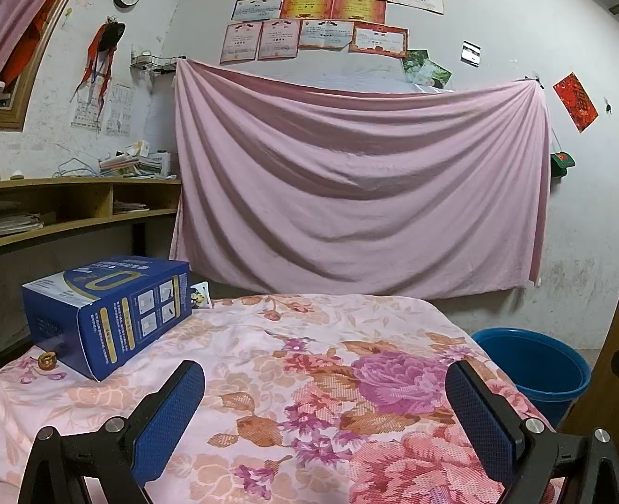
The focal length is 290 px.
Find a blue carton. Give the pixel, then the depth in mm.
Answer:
[109,312], 211 mm

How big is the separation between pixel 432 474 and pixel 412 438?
38 millimetres

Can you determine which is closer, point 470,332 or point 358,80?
point 358,80

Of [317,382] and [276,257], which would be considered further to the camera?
[276,257]

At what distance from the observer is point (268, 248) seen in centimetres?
122.9

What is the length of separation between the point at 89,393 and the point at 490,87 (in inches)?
65.98

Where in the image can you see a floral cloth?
(301,387)

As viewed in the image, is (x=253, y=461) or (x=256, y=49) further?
(x=256, y=49)

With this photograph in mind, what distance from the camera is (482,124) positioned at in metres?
1.080

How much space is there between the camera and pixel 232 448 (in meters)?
0.152

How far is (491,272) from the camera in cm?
115.4

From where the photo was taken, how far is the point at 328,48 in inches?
45.12

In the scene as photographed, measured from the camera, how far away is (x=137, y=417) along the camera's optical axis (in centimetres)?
6.4

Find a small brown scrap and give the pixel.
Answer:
[46, 361]

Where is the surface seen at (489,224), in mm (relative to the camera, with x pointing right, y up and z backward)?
(817, 143, -1128)

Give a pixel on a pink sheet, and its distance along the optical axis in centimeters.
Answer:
[358, 181], 118.5 centimeters

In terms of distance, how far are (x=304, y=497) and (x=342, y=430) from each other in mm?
71

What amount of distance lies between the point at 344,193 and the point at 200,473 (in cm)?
117.4

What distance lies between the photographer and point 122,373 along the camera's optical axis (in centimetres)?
20.9

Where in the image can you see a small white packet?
(201,295)

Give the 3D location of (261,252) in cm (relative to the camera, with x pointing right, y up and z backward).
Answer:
(-20.8, 0.2, -122.4)

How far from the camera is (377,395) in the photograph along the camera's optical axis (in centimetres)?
21.5

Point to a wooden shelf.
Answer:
[71,204]
